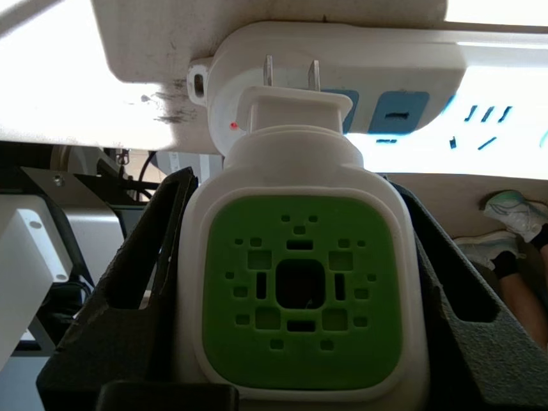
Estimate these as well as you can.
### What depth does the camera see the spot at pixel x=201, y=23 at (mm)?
The camera is 177 mm from the spot at pixel x=201, y=23.

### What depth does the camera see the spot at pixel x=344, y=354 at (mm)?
The camera is 75 mm from the spot at pixel x=344, y=354.

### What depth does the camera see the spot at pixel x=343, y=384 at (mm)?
The camera is 73 mm from the spot at pixel x=343, y=384.

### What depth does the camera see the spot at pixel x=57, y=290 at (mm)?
The camera is 465 mm from the spot at pixel x=57, y=290.

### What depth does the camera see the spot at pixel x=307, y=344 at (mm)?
The camera is 75 mm from the spot at pixel x=307, y=344.

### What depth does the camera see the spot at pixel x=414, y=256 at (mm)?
The camera is 88 mm from the spot at pixel x=414, y=256.

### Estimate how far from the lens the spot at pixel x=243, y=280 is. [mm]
It's 79 mm away.

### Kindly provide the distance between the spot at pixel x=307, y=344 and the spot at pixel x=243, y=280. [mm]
Just about 17 mm.

